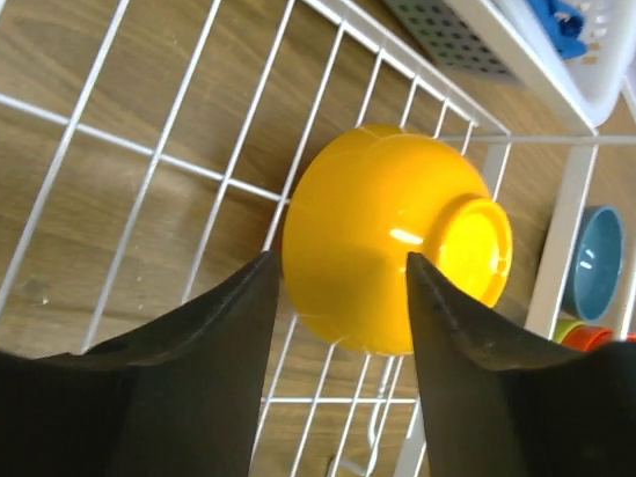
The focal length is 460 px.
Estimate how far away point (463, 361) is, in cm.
6.7
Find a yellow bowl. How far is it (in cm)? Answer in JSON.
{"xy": [387, 191], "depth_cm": 17.3}
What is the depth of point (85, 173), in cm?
17.9
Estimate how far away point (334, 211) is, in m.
0.18
